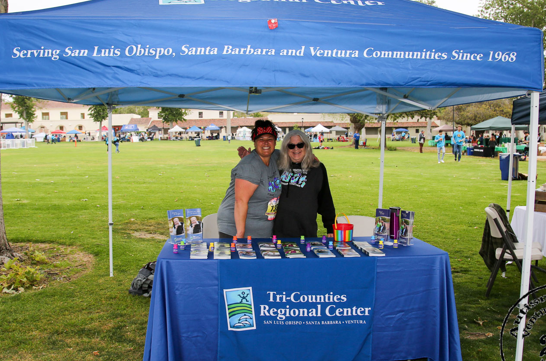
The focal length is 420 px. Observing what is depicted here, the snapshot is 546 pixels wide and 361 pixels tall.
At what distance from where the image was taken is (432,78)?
2.78 metres

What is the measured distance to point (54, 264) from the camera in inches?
224

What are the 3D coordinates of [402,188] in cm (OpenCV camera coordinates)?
(404, 25, 1314)

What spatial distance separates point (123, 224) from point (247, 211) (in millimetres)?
5539

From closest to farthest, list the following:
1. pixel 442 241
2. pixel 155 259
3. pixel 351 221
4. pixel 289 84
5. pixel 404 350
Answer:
1. pixel 289 84
2. pixel 404 350
3. pixel 351 221
4. pixel 155 259
5. pixel 442 241

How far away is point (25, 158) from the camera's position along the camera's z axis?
84.4 feet

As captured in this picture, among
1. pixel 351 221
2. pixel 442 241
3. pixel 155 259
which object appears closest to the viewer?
pixel 351 221

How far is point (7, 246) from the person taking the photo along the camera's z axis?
528 centimetres

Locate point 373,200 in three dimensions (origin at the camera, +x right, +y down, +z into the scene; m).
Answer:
(2.62, 0.52, 10.98)

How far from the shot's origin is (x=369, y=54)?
2743mm

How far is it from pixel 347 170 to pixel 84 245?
43.8 ft

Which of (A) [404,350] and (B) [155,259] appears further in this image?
(B) [155,259]

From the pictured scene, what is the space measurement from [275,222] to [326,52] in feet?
5.15

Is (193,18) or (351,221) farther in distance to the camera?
(351,221)

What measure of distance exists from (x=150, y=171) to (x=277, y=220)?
1512 cm

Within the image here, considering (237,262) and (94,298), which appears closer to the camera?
(237,262)

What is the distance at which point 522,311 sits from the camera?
2.93 metres

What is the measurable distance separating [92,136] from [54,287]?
77.1m

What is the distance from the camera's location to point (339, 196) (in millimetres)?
11504

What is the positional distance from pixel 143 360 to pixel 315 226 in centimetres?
171

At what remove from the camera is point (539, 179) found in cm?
1492

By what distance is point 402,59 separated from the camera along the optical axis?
2.77 metres

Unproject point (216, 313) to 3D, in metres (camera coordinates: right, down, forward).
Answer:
(-0.40, 0.92, 2.94)
